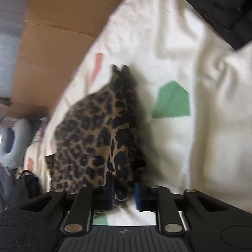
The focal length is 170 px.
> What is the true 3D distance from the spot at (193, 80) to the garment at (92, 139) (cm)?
15.9
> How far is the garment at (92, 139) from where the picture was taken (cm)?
23.7
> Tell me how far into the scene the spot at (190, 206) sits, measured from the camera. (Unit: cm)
7.1
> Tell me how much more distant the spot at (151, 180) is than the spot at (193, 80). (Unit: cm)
3.0
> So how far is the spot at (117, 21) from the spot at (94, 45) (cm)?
11.5
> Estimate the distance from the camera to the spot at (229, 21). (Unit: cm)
10.9
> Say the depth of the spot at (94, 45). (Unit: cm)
39.3
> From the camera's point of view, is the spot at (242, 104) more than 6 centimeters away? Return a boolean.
True
